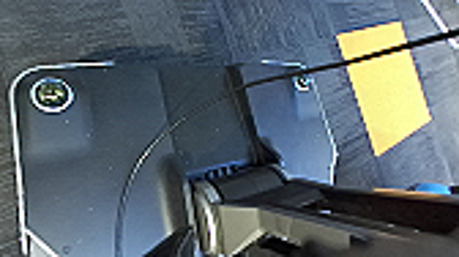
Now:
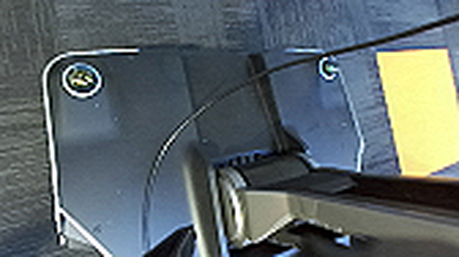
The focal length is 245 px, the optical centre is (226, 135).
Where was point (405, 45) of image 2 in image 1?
[363, 23]
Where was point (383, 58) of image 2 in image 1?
[344, 40]
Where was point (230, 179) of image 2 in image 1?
[206, 194]
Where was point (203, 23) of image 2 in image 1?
[162, 26]
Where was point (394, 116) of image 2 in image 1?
[360, 94]
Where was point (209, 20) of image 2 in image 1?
[167, 23]
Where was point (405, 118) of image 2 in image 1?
[370, 95]
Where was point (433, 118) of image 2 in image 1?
[395, 91]
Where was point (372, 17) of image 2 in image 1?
out of view
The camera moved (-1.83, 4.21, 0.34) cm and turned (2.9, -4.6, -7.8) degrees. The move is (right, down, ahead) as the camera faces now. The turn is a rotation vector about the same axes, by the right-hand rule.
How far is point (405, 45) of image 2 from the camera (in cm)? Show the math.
In image 1: (363, 23)
Lens distortion: small
Without the rotation = (363, 23) rotated by (-2.9, 4.6, 7.8) degrees = (401, 54)
Disparity in y = 54 - 45 = 9 px, too small to triangulate
Estimated depth ≈ 121.4 cm
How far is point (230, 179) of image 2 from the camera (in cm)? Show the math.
In image 1: (206, 194)
Lens distortion: small
Without the rotation = (206, 194) rotated by (-2.9, 4.6, 7.8) degrees = (217, 205)
Disparity in y = 205 - 179 = 26 px
Pixels from centre = 205 - 135 = 70 px
Depth = (focal length · move down - pixels from centre · move ahead) / disparity = (245 · 4.21 - 70 · 0.34) / 26 = (1031.45 - 23.8) / 26 = 1007.65 / 26 = 38.8 cm
